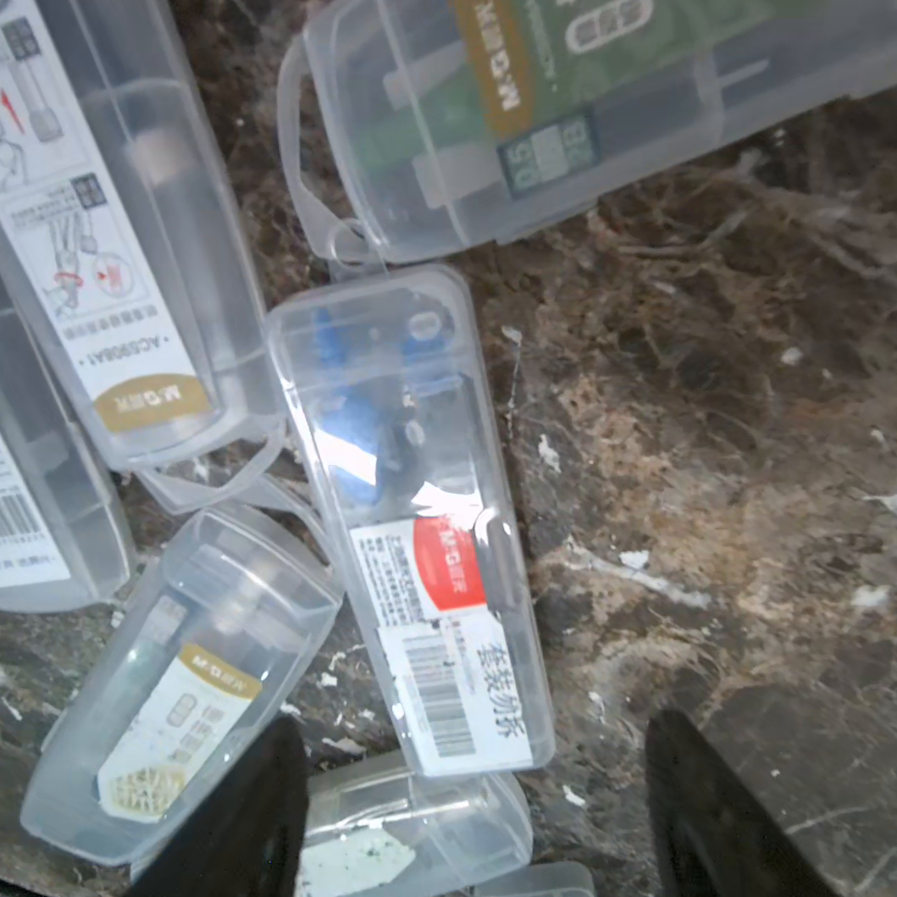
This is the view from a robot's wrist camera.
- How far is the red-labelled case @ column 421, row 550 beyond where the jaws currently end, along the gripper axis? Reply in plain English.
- Only counting the approach direction, the red-labelled case @ column 421, row 550 is forward of the fingertip plane by 4.0 cm.
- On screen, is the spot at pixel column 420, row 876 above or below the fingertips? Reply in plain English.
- The spot at pixel column 420, row 876 appears below the fingertips in the image.
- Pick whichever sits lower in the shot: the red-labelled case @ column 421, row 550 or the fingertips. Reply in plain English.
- In the shot, the fingertips appear lower than the red-labelled case @ column 421, row 550.
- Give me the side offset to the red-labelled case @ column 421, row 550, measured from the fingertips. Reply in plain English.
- I need to move sideways to line up with the red-labelled case @ column 421, row 550, and the move is 1.3 cm to the left.
